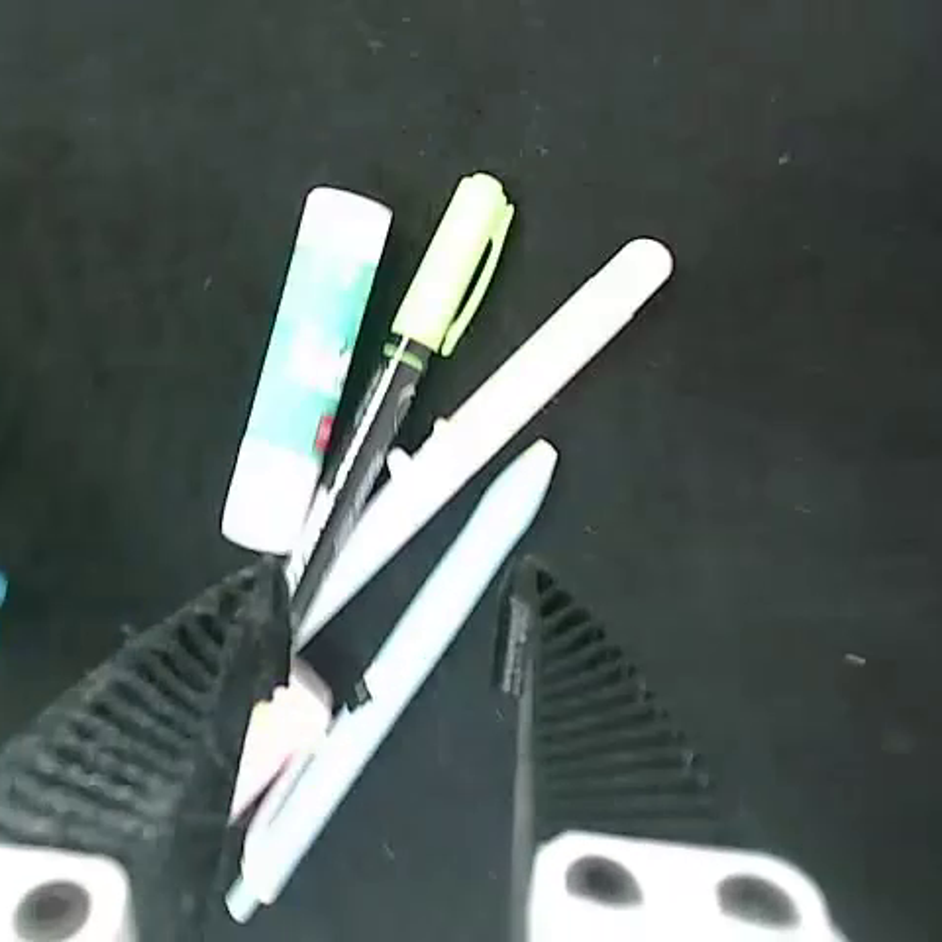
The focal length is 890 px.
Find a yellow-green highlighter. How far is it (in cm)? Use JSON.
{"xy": [452, 267], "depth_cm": 20.4}
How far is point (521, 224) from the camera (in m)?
0.21
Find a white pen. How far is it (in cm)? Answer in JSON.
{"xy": [422, 628], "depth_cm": 21.8}
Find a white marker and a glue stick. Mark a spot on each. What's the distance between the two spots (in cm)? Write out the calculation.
White marker: pixel (532, 385), depth ≈ 20.8 cm
Glue stick: pixel (307, 366), depth ≈ 20.6 cm
Gap across the image ≈ 5.3 cm
Depth gap = 20.8 - 20.6 = 0.2 cm
Total distance = √(gap across the image² + depth gap²) = √(5.3² + 0.2²) = 5.3 cm
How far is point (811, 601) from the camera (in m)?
0.21
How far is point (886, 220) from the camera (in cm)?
19.9
